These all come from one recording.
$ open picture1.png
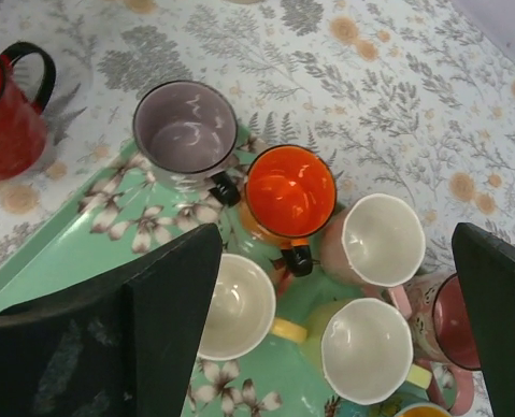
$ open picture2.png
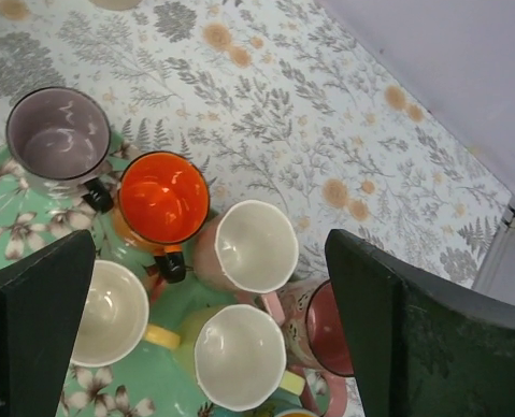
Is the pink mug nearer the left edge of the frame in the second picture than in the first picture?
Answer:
yes
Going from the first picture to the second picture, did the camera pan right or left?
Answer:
right
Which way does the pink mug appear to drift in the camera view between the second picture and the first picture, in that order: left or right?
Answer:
right
